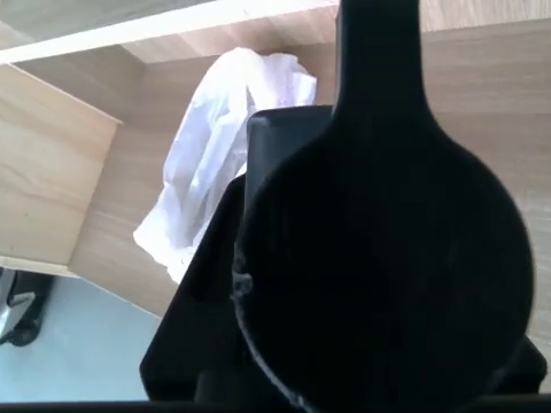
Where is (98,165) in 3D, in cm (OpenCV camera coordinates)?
(-37.7, -8.9, 80.5)

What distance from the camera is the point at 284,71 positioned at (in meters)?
0.542

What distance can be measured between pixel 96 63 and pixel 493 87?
0.701 metres

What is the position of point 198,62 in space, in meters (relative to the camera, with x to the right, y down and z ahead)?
(-0.150, -0.285, 0.737)

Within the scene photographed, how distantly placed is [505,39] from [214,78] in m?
0.396

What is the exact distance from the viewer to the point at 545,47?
15.84 inches

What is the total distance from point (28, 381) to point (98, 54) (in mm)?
2127

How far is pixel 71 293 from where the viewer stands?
2.119 m

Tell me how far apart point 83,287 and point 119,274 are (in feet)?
5.275

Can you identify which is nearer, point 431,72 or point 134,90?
point 431,72

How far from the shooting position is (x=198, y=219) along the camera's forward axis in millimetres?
594

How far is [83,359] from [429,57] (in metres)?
2.083

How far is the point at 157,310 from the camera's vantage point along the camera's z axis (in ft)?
1.985

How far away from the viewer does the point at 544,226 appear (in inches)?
14.12

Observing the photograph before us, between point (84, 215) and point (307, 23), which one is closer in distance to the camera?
point (307, 23)

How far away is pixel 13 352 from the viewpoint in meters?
2.260

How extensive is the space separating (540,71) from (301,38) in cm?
32.5

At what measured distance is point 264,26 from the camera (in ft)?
1.900

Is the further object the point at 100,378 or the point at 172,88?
the point at 100,378

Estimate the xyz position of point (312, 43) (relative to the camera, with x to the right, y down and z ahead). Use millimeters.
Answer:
(60, -257, 581)

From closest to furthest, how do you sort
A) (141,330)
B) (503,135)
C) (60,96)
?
(503,135) → (60,96) → (141,330)

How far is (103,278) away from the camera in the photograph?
0.706 meters

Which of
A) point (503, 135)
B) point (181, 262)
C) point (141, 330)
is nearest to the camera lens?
point (503, 135)
